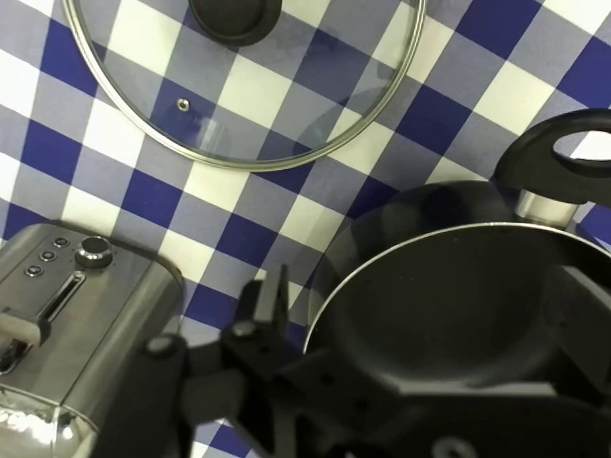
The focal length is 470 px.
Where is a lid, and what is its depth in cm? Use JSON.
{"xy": [253, 81], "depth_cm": 36.2}
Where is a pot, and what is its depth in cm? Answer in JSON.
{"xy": [429, 280], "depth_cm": 43.2}
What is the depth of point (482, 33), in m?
0.343
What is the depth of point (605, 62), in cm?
34.7
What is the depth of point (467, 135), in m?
0.376
